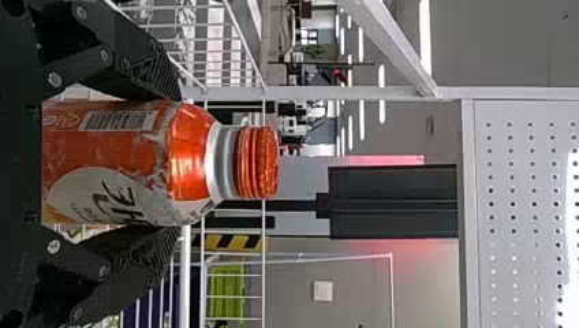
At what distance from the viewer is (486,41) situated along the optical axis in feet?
8.79

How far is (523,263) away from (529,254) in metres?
0.01

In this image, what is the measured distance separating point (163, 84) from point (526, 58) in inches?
113.19

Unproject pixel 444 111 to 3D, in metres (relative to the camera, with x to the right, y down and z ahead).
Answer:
(1.809, -0.601, 3.438)

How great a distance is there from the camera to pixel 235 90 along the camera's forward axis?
14.95 inches

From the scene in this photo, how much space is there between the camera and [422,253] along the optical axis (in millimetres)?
1937

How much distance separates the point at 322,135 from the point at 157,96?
871.2 cm

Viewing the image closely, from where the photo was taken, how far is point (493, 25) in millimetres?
2594

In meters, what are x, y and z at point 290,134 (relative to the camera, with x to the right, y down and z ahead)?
(0.016, -0.818, 8.609)

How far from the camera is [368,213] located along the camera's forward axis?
4.347 feet

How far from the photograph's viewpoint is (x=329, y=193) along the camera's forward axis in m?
1.28

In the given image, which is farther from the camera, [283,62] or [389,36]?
[283,62]

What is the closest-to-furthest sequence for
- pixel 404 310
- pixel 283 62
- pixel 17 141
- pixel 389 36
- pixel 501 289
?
1. pixel 17 141
2. pixel 389 36
3. pixel 501 289
4. pixel 404 310
5. pixel 283 62

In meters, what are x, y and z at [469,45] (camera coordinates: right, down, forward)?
(1.814, -1.183, 2.962)

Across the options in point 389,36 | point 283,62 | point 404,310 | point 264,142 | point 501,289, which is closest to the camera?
point 264,142

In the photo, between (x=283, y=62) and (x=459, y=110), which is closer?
(x=459, y=110)

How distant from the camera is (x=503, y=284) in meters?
0.35

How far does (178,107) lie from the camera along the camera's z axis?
138 millimetres

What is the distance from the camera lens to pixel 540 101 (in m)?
0.36

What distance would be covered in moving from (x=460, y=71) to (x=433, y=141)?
90.1cm

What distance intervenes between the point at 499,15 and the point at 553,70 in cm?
86.2

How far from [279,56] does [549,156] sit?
7.62 metres

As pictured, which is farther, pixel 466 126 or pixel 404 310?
pixel 404 310
